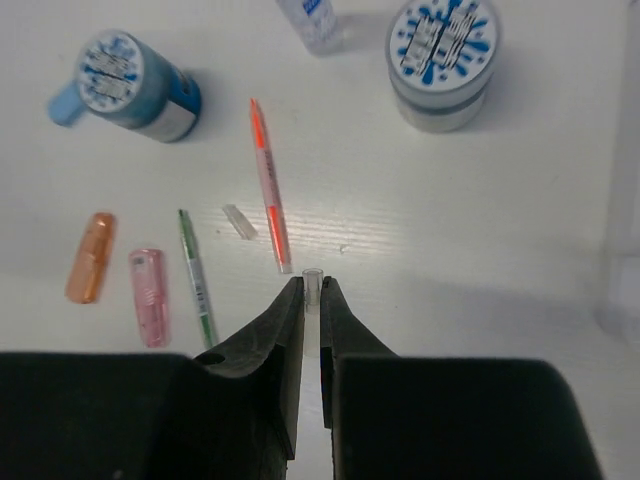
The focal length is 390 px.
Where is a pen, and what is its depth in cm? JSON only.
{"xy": [263, 150], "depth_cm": 31.5}
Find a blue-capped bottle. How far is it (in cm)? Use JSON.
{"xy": [127, 85], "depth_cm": 27.6}
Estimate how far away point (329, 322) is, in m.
0.099
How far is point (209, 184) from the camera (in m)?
0.333
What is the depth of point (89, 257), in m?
0.350
